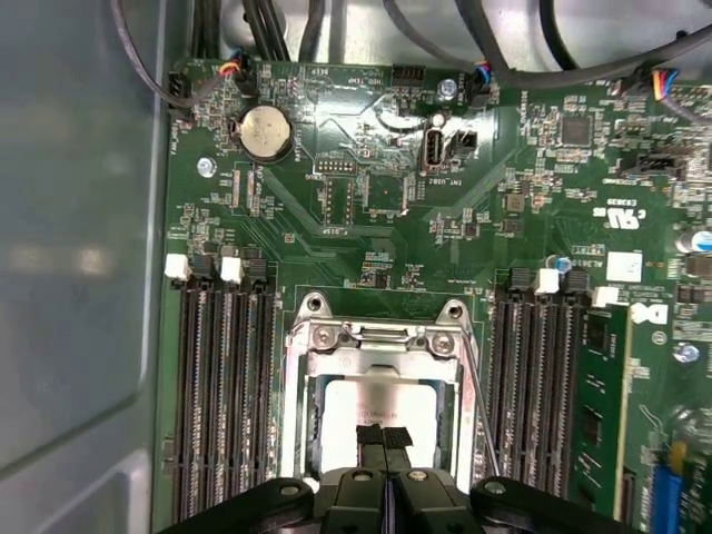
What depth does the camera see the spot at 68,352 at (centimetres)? 12.7 cm
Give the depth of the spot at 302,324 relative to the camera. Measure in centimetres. 17.2 cm
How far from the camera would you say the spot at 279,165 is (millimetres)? 176 mm
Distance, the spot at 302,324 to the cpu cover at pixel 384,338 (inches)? 1.3 in
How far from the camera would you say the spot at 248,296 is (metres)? 0.173 m
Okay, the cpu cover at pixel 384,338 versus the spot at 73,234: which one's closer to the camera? the spot at 73,234
